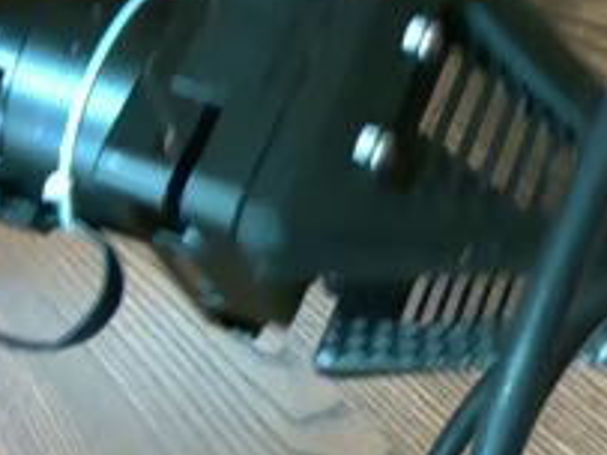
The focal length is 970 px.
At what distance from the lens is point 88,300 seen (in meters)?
0.51

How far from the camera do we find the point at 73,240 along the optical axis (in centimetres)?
53.0

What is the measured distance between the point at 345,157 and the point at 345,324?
9.3cm

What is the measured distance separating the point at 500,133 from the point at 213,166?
4.8cm

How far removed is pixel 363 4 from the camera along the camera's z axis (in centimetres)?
15.9

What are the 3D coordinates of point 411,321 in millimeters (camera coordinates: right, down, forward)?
(28, 24, 241)

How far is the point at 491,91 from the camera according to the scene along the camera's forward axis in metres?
0.17

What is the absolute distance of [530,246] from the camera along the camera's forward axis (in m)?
0.16

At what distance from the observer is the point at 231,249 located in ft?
0.53

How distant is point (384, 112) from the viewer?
0.519 ft

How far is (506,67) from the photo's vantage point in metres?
0.17

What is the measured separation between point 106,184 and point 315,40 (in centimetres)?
4.1

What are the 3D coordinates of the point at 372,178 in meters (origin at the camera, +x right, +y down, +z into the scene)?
(0.012, -0.008, 0.155)

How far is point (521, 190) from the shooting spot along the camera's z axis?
0.16 m

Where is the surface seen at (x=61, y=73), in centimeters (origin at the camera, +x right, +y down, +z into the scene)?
(-4.4, -2.9, 19.2)
